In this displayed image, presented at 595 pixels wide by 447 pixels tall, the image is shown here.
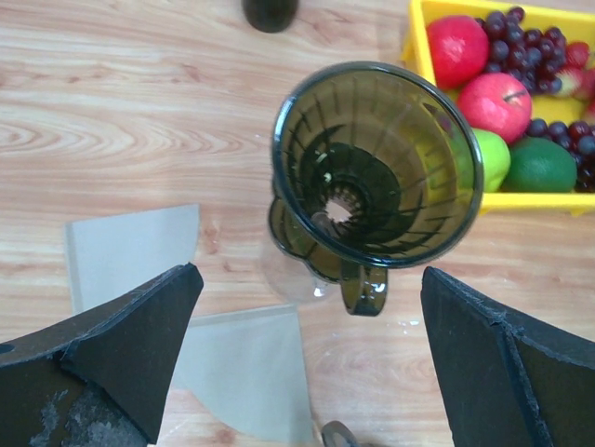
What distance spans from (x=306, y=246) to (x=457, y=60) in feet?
0.990

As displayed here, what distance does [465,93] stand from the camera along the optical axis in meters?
0.416

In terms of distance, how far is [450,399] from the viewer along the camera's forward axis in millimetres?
118

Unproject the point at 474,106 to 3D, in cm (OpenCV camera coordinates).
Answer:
(18.0, -11.8, 40.1)

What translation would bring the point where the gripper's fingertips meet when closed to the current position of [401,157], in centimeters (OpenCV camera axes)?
(5.7, -5.7, 8.2)

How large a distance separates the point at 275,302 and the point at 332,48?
11.76 inches

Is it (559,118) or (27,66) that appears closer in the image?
(27,66)

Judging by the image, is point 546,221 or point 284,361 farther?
point 546,221

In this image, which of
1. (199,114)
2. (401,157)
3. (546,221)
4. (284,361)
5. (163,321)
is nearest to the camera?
(163,321)

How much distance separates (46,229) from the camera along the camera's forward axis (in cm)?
35.4

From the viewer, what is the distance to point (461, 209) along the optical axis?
193 millimetres

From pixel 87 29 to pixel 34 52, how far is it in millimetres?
56

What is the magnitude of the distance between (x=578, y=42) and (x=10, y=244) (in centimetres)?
65.2

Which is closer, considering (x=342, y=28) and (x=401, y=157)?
(x=401, y=157)

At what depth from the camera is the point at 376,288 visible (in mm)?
181

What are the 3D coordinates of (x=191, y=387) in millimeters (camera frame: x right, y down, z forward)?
(-88, 137, 335)

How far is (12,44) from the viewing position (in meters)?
0.403

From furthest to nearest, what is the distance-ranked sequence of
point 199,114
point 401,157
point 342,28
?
point 342,28 → point 199,114 → point 401,157

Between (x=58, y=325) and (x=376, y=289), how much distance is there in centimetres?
12.7

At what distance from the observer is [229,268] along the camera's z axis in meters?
0.371

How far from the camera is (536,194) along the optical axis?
37.8 centimetres

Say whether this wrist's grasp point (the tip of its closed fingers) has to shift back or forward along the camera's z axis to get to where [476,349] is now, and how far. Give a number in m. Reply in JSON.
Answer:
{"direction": "back", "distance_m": 0.049}

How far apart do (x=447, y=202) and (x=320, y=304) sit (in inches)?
7.86

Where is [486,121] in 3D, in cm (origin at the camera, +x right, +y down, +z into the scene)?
(19.0, -10.2, 39.7)

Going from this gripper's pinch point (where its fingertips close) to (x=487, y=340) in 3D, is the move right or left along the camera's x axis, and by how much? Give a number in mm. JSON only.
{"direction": "right", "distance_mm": 42}

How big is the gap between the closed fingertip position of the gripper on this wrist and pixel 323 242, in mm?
27

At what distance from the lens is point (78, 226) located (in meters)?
0.359
